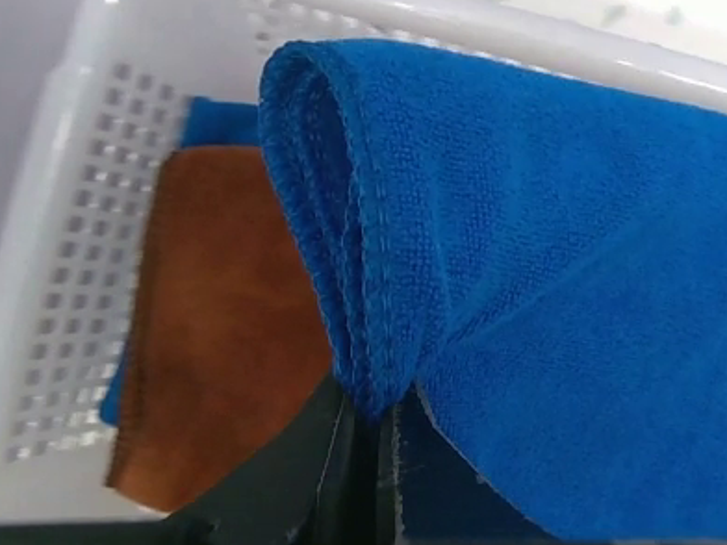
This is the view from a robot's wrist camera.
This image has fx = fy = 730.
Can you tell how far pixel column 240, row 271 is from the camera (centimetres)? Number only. 30.4
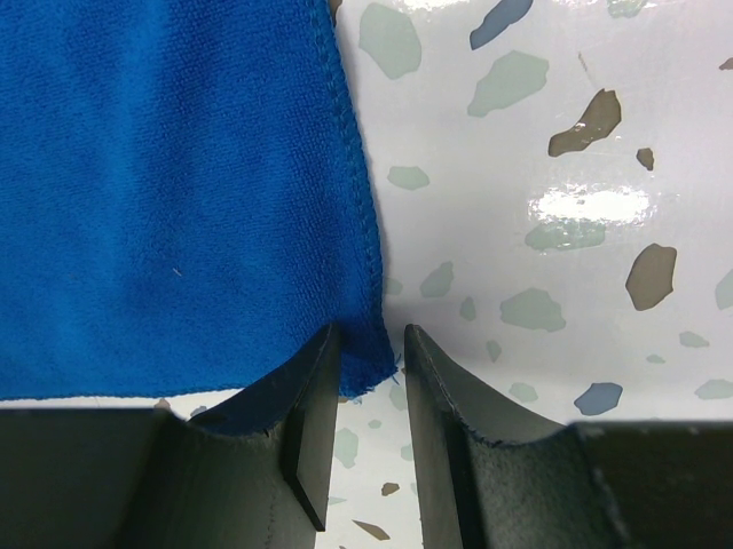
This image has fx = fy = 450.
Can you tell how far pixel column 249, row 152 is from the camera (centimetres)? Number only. 13.2
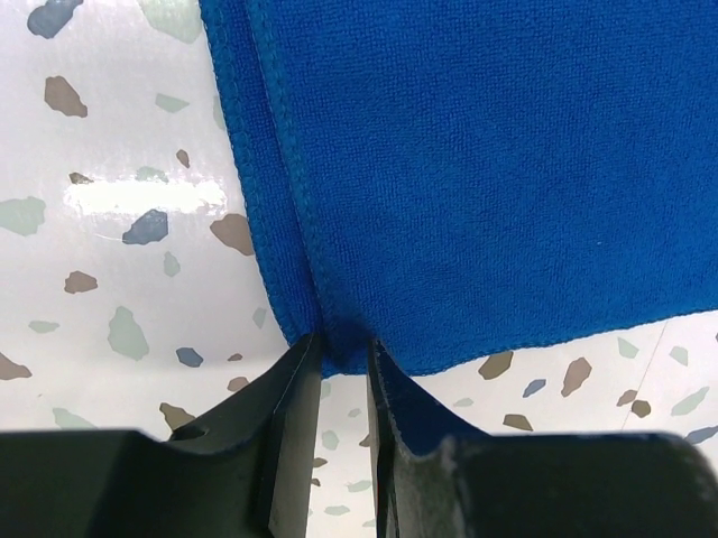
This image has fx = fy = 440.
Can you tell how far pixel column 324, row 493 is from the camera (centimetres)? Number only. 19.8
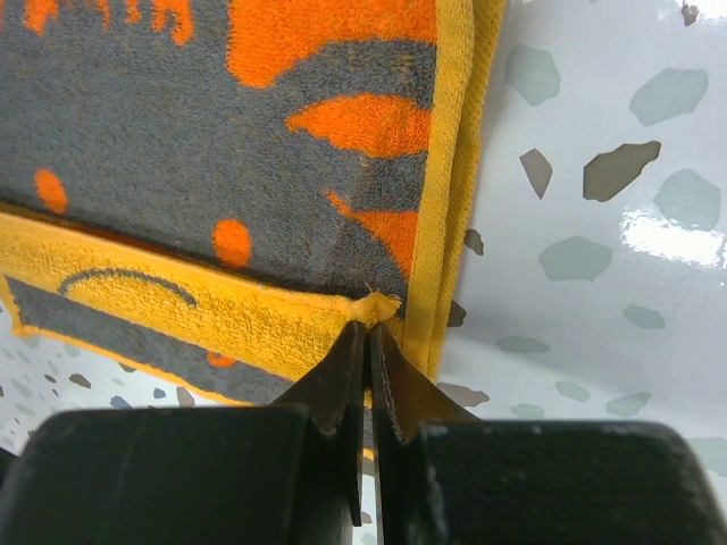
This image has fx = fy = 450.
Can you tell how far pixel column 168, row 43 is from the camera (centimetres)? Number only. 14.3
